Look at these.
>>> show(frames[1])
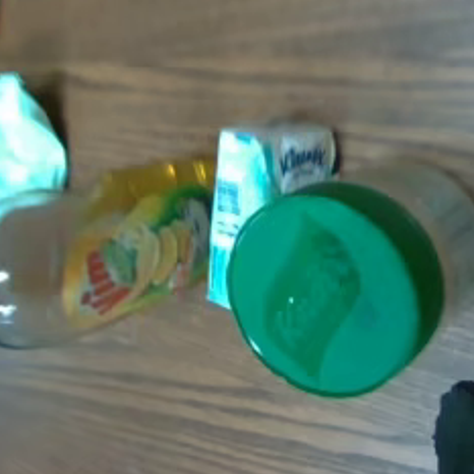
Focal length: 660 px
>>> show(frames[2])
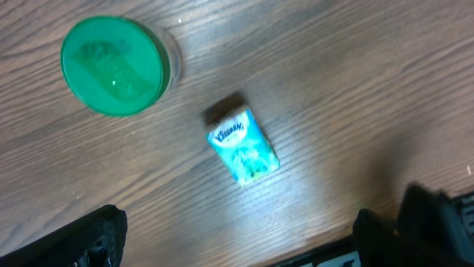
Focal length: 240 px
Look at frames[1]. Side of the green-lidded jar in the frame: right.
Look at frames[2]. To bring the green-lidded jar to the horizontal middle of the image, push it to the right.
